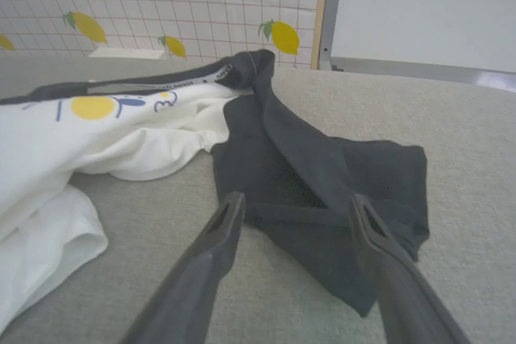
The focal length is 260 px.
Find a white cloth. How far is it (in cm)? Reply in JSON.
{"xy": [139, 153], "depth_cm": 17.4}
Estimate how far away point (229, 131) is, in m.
0.21
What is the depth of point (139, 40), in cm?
73.9
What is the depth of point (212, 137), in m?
0.21
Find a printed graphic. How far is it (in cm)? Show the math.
Position in the image: (285, 37)
Edges: (264, 23), (297, 47)
Apparent size = sqrt((297 - 264)**2 + (47 - 23)**2) = 41 px
Actual size ~ 10.7 cm
Distance from the camera = focal length * actual size / apparent size = 260 * 10.7 / 41 = 67.9 cm
